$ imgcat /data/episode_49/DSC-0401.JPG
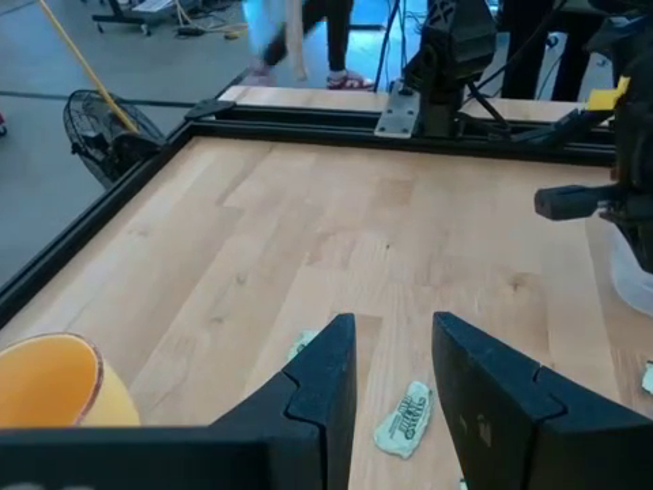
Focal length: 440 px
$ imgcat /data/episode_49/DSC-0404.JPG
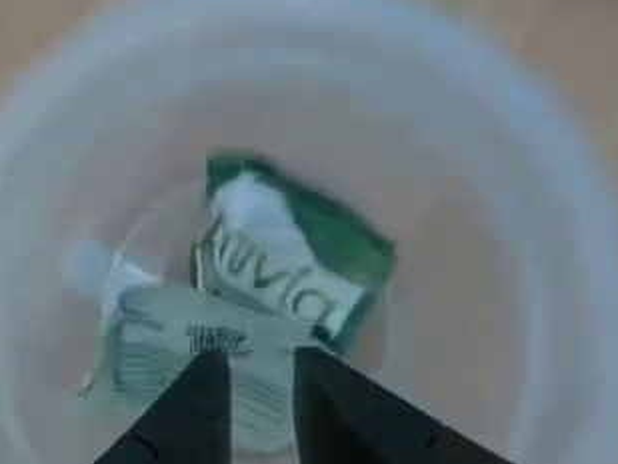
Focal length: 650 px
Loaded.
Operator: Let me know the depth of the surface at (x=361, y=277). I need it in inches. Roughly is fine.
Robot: 6
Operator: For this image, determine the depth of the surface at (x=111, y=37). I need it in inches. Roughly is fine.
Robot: 6
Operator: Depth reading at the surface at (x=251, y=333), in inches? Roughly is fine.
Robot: 6
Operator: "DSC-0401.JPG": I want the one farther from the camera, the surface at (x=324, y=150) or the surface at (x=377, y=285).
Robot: surface at (x=324, y=150)
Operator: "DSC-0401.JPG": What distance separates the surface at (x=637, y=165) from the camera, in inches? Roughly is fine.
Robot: 12
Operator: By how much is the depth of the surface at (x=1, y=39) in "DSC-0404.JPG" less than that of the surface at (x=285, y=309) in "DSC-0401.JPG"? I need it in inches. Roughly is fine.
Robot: 10
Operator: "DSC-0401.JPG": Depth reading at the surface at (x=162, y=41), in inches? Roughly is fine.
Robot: 158
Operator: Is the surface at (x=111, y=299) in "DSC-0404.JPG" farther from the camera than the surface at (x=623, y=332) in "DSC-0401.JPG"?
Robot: no
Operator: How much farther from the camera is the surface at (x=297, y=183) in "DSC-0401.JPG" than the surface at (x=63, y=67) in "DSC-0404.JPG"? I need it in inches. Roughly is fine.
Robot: 16
